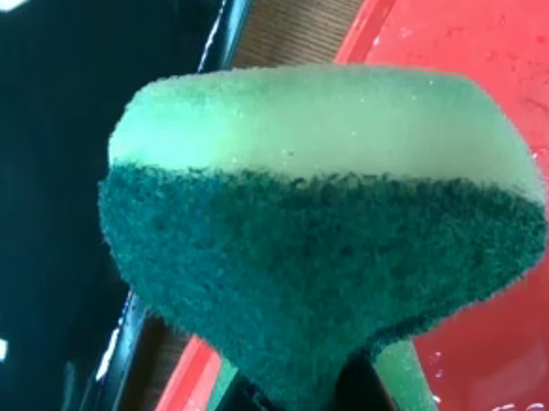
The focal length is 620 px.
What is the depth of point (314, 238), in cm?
7.0
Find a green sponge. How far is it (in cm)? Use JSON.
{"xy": [323, 191], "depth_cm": 6.9}
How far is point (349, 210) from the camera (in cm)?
6.9
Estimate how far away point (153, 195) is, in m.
0.071
